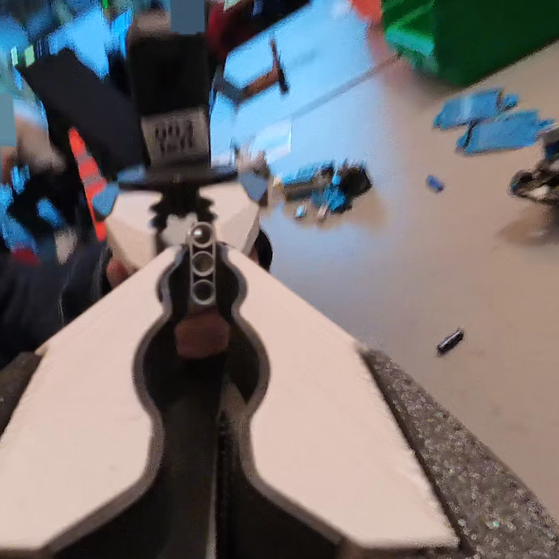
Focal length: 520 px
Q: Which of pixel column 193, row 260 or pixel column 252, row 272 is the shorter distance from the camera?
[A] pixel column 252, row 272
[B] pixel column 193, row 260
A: A
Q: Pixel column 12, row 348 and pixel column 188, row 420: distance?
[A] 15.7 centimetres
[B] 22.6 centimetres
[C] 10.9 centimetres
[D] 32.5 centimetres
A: B
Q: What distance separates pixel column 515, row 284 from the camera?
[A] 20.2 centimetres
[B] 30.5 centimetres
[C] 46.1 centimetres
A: B
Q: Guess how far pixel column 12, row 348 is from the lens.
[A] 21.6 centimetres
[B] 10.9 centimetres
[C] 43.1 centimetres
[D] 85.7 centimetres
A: C
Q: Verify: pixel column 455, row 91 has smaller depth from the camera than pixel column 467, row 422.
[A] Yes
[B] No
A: B
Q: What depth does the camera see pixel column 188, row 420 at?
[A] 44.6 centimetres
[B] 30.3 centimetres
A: B
